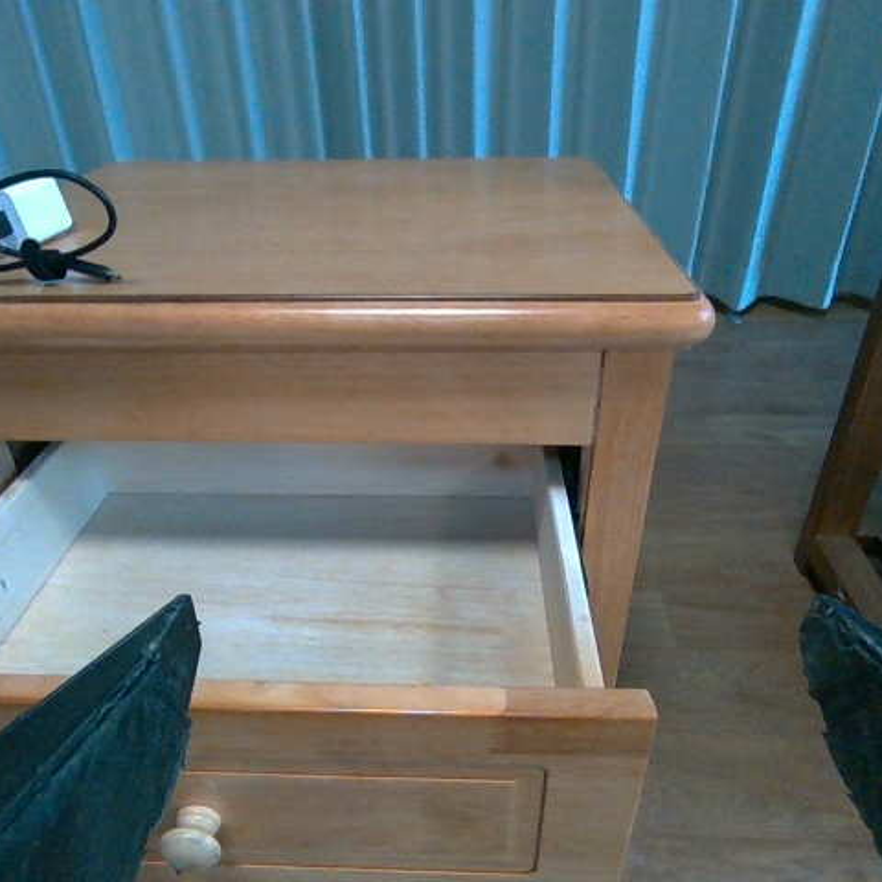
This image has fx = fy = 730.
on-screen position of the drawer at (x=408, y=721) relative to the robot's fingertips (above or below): Below.
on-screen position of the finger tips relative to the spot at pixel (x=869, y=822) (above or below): Above.
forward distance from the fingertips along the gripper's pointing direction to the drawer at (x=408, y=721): 11.2 centimeters.
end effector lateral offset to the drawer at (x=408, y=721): 1.6 centimeters to the left.
